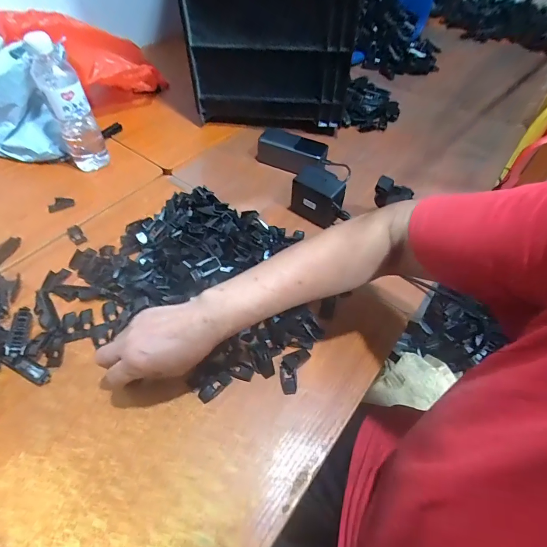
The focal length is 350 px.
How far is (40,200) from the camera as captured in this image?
59.9cm

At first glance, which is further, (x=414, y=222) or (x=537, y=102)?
(x=537, y=102)

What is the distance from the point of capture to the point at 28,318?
454mm

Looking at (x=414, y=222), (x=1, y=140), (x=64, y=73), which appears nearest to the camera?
(x=414, y=222)

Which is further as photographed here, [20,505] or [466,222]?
[20,505]

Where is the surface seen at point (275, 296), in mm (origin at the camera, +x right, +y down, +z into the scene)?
(2, 24, 367)

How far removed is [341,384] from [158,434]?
0.219 m

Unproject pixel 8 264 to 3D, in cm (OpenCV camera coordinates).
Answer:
(-38.8, -1.3, 51.5)

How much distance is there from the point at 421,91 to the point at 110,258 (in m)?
0.985

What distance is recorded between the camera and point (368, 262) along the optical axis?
36.4cm

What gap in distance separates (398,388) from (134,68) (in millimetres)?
851

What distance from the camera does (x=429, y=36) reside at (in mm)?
1265

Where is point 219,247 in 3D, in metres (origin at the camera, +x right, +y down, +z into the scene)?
(-0.076, -0.037, 0.496)

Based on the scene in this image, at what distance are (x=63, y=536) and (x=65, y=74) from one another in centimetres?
63.0

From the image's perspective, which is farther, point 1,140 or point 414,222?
point 1,140

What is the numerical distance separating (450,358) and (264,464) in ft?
2.349

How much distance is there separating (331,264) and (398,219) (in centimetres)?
8.2

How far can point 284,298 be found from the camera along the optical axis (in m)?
0.373

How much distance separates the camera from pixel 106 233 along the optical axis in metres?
0.569

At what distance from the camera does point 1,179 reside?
0.639m

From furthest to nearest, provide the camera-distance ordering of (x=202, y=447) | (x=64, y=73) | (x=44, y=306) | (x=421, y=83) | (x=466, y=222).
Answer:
(x=421, y=83) → (x=64, y=73) → (x=44, y=306) → (x=202, y=447) → (x=466, y=222)

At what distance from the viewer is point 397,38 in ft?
3.748

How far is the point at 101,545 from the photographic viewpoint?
0.327 metres
